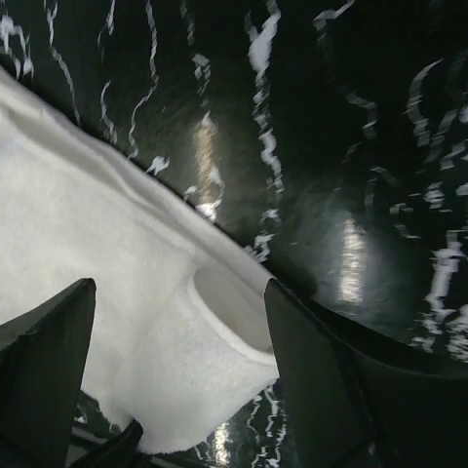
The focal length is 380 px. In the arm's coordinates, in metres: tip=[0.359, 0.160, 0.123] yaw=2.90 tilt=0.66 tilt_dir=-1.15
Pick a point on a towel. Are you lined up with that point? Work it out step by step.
Towel: pixel (44, 209)
Spot straight below the gripper: (258, 209)
Error right in the image ~ -0.158 m
Error up in the image ~ -0.010 m
Image right, in the arm's axes = (cos(yaw), sin(yaw)) = (cos(2.90), sin(2.90)) = (-0.971, 0.239)
Image up, in the arm's axes = (-sin(yaw), cos(yaw)) = (-0.239, -0.971)
Move = error right * image right + error up * image up = -0.158 * (-0.971, 0.239) + (-0.010) * (-0.239, -0.971) = (0.156, -0.028) m
Target = tip + move = (0.359, 0.160) + (0.156, -0.028) = (0.515, 0.132) m
Distance to move = sqrt(0.156**2 + (-0.028)**2) = 0.158 m
Lined up (within 0.02 m)? 0.158 >= 0.02, so no
